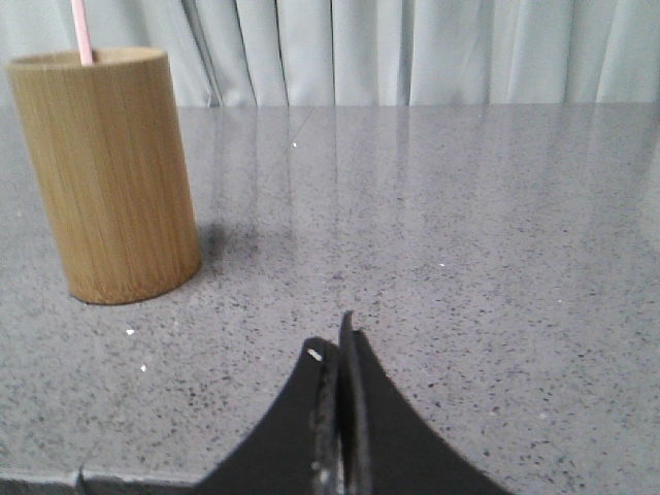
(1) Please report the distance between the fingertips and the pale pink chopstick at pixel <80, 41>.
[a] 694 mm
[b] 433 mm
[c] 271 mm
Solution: [c] 271 mm
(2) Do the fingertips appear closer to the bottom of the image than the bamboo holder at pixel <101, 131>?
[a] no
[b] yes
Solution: [b] yes
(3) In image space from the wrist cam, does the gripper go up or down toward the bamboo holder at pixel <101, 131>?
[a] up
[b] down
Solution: [a] up
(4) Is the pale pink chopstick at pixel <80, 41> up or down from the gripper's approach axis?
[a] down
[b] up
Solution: [b] up
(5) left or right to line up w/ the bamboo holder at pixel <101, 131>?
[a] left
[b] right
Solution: [a] left
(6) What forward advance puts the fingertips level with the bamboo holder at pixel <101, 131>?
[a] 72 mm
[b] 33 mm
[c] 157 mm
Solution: [c] 157 mm
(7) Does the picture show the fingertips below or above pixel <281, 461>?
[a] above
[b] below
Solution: [a] above
